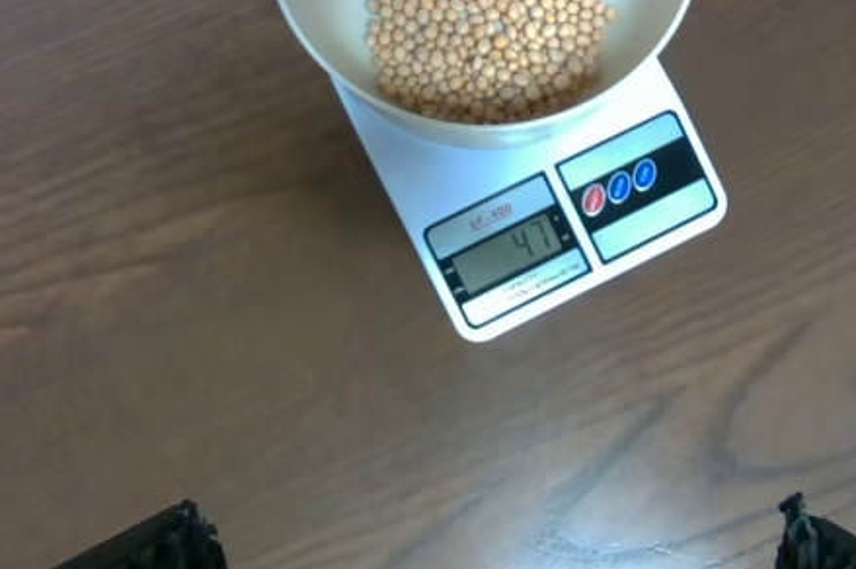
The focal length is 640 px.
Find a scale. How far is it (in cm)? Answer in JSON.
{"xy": [535, 219], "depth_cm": 31.3}
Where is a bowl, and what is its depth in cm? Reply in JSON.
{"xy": [336, 34], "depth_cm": 27.6}
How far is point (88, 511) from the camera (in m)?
0.314
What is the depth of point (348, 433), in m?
0.320
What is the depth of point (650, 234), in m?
0.317
